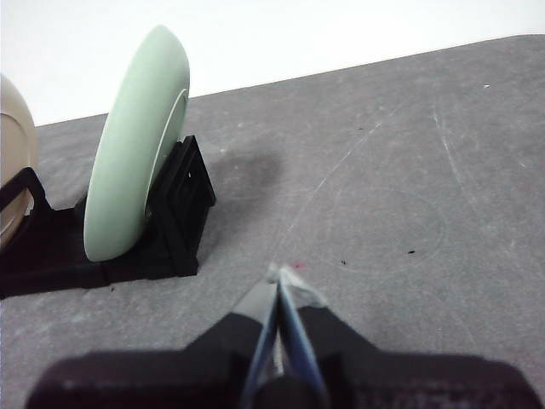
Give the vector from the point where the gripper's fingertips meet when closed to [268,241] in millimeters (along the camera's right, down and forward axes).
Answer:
(-9, 9, 211)

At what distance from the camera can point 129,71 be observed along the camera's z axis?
0.240m

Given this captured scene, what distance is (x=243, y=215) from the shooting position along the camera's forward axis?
1.265 ft

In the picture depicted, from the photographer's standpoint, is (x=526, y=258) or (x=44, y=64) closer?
(x=526, y=258)

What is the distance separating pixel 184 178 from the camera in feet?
1.104

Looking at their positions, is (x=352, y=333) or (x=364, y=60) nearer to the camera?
(x=352, y=333)

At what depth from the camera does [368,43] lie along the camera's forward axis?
27.65 inches

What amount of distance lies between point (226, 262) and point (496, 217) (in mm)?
226

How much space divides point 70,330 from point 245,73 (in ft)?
1.868

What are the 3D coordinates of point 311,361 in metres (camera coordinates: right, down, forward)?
(0.006, 0.032, 0.078)

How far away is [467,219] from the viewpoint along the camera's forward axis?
31.7 cm

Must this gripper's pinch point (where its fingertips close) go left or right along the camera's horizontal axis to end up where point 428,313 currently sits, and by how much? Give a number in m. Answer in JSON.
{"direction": "right", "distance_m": 0.097}

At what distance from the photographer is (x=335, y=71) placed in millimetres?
721

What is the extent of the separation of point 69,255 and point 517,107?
20.60 inches

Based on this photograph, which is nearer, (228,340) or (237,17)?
(228,340)

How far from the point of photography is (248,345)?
0.081 metres

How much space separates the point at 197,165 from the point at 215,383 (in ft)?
1.139

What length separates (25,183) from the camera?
39.0cm

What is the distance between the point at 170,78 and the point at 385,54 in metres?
0.553

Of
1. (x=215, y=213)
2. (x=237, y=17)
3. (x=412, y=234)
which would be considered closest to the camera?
(x=412, y=234)

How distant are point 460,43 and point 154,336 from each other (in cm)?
70.5

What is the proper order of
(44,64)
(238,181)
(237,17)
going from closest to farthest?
(238,181) → (237,17) → (44,64)

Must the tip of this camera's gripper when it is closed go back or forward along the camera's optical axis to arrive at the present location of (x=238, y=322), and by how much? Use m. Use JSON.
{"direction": "back", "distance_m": 0.043}

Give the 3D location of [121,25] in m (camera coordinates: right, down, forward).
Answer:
(-0.285, -0.320, 0.697)

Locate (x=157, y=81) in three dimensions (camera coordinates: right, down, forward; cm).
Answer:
(-8.0, -8.1, 25.4)

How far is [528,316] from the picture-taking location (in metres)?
0.236

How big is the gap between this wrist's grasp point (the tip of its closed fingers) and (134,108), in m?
0.163
